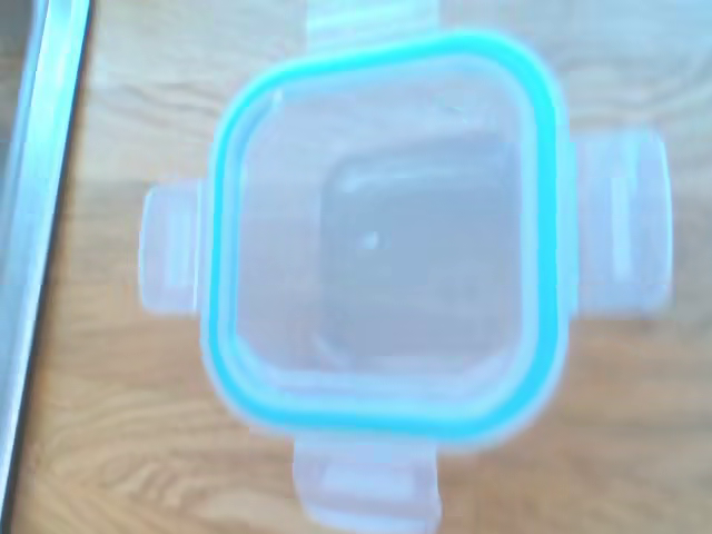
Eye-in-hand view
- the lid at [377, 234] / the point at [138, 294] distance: 129 mm.
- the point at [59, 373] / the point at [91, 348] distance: 24 mm.
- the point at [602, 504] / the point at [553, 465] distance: 21 mm.
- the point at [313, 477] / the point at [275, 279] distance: 87 mm.
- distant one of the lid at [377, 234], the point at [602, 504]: The lid at [377, 234].
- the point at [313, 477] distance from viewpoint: 284 mm.
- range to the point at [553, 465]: 247 mm.
